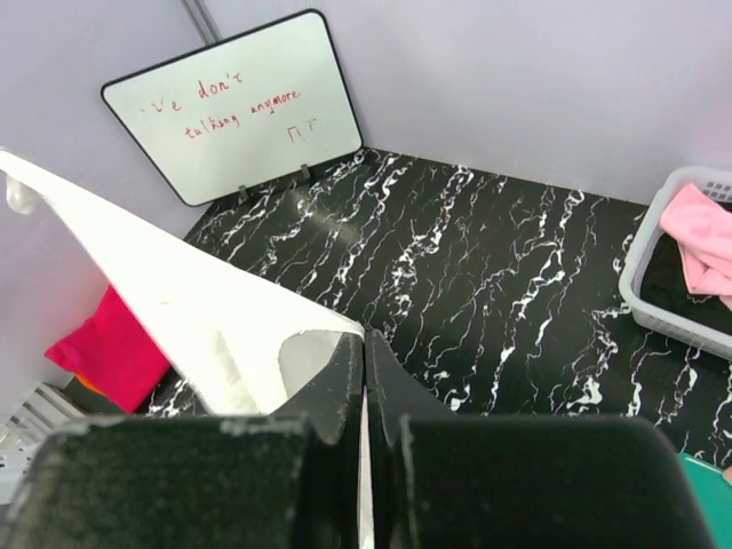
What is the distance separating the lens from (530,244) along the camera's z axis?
766mm

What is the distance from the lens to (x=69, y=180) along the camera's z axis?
782mm

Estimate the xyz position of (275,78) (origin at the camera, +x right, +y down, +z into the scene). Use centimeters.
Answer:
(-17.4, -36.6, 81.1)

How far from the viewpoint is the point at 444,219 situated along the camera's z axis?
83.8 centimetres

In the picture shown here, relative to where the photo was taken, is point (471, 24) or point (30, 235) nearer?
point (471, 24)

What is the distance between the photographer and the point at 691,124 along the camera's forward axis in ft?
1.998

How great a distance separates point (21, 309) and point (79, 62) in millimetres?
437

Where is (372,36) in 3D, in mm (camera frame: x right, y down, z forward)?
(3, -406, 742)

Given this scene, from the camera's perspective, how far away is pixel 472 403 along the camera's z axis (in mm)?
649

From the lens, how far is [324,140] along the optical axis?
3.050 feet

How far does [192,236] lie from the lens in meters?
0.977

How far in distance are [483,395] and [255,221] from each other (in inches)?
23.09

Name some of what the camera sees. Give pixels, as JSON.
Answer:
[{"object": "cloth", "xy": [173, 292]}]

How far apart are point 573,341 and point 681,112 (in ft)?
1.137

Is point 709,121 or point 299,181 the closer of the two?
point 709,121

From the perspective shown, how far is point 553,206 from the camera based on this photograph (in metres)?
0.795

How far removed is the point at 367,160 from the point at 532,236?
0.393 m

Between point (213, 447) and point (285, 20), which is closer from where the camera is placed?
point (213, 447)
